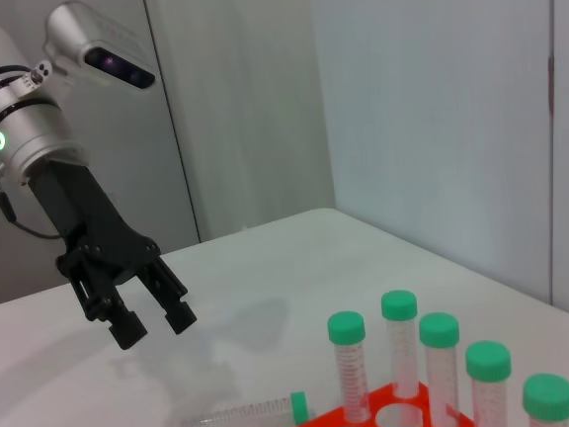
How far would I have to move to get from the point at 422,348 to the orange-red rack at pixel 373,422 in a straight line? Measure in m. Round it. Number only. 0.17
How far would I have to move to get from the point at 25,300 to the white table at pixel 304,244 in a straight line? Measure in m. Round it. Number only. 0.37
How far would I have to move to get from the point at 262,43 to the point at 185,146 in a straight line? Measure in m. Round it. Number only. 0.82
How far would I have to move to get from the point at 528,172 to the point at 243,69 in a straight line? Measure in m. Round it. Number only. 0.91
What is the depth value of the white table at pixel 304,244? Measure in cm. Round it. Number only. 83
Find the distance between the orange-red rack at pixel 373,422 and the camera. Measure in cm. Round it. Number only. 36
